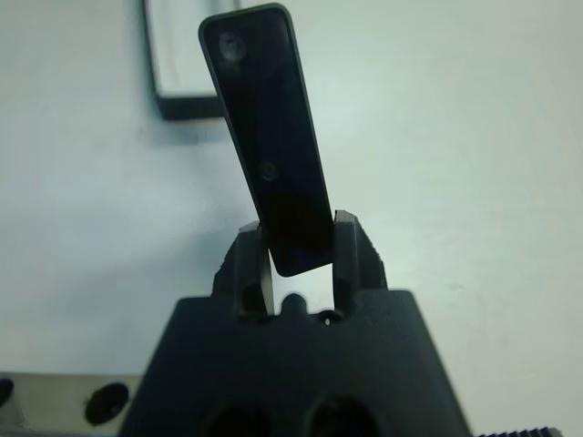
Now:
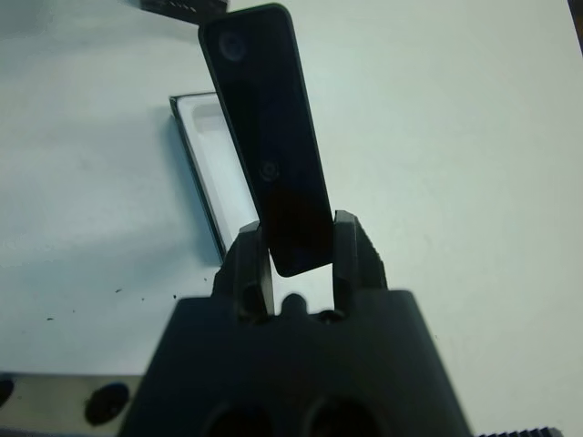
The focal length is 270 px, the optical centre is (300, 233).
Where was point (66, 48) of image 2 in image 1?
out of view
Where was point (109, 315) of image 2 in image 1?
[20, 148]
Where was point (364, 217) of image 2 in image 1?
[361, 110]
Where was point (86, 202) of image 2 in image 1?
[31, 32]
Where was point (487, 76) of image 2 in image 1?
out of view
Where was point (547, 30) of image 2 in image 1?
out of view
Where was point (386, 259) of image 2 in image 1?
[388, 169]
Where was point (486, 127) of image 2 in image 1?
[539, 45]
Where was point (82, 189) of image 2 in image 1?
[31, 20]
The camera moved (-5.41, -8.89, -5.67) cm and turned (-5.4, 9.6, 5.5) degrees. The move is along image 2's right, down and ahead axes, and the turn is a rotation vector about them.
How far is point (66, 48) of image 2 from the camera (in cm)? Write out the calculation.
In image 1: out of view, so can't triangulate
Depth ≈ 15.5 cm
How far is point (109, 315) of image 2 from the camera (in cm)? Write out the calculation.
In image 1: (20, 148)
Lens distortion: too large to triangulate
Depth ≈ 16.0 cm
